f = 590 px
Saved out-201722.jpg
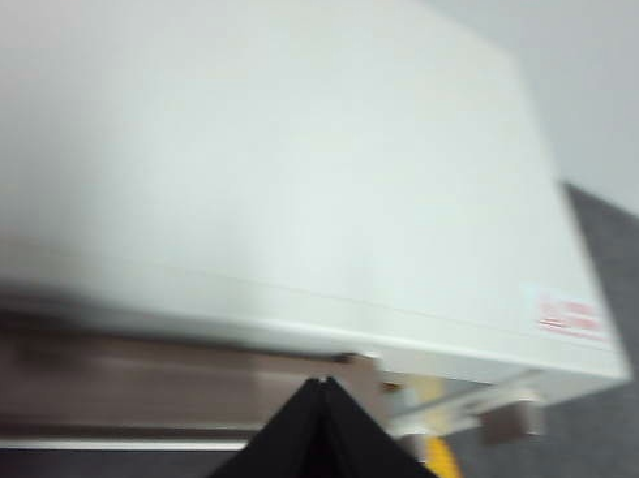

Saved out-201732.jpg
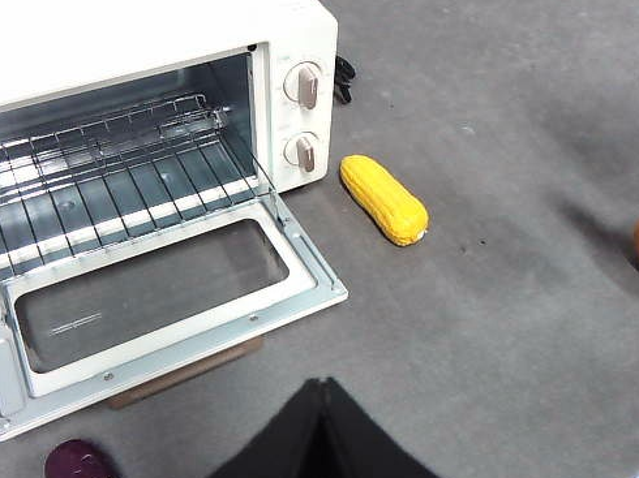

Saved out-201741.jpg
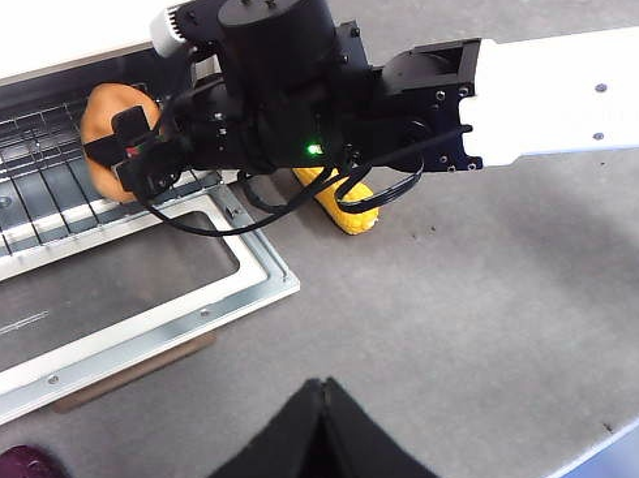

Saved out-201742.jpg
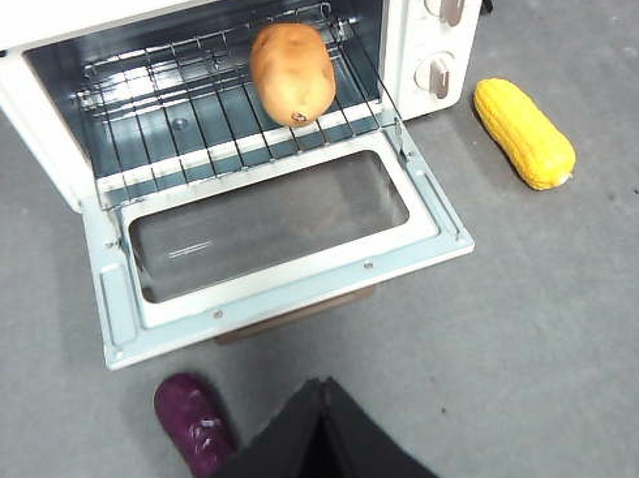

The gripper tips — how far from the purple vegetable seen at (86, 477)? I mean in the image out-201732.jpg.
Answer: about 35.5 cm
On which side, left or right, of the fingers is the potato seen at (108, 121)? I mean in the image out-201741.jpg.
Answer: left
